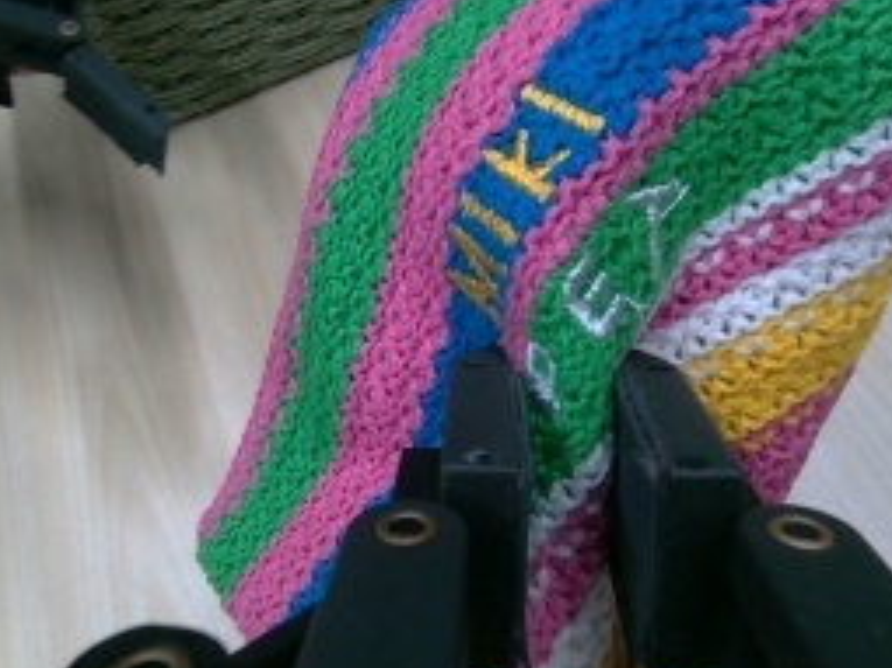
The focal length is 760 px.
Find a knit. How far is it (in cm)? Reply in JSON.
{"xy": [655, 127], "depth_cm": 8.3}
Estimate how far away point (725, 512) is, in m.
0.070
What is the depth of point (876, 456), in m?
0.232
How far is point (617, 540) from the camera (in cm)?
8.6
